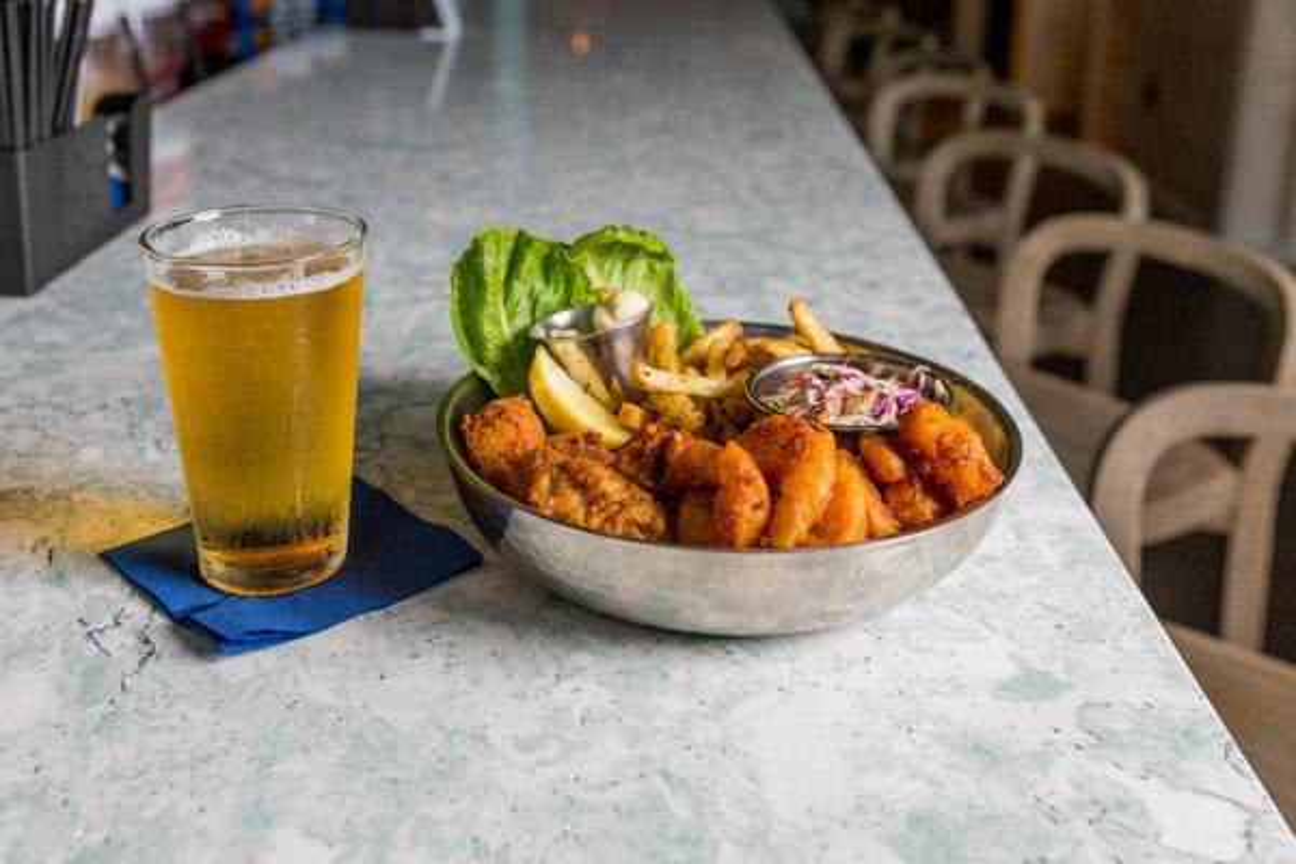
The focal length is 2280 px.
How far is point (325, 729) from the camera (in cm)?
82.9
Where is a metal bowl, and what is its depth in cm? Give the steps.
Pixel: (735, 571)
Endpoints: (493, 545), (981, 536)
Size in the image = sqrt((981 - 493)**2 + (545 - 536)**2) = 488 px
Physical size ~ 18.1 cm
Depth = focal length * physical size / size in the image = 2280 * 18.1 / 488 = 84.6 cm
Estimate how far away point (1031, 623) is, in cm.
90.6
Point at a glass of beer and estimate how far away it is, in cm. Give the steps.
Pixel: (262, 383)
Endpoints: (249, 206), (275, 590)
Size in the image = sqrt((275 - 249)**2 + (590 - 206)**2) = 385 px
Physical size ~ 14.9 cm
Depth = focal length * physical size / size in the image = 2280 * 14.9 / 385 = 88.2 cm
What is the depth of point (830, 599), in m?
0.845
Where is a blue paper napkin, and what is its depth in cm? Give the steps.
Pixel: (316, 608)
Endpoints: (126, 577), (476, 551)
Size in the image = sqrt((476 - 126)**2 + (577 - 551)**2) = 351 px
Physical size ~ 14.2 cm
Depth = focal length * physical size / size in the image = 2280 * 14.2 / 351 = 92.2 cm
